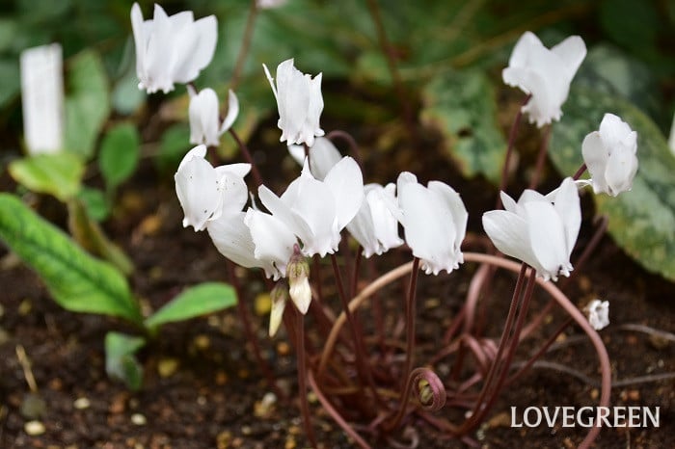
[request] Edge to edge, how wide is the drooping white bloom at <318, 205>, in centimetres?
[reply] 2.2 centimetres.
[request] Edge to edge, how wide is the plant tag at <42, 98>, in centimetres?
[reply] 1.7 centimetres.
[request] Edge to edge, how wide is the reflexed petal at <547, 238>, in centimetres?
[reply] 0.9 centimetres.
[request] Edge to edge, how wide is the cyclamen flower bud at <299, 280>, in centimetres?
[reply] 0.5 centimetres.
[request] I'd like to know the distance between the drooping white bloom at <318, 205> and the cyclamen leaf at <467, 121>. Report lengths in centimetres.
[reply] 18.4 centimetres.
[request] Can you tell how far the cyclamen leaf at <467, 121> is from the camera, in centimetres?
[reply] 50.9 centimetres.
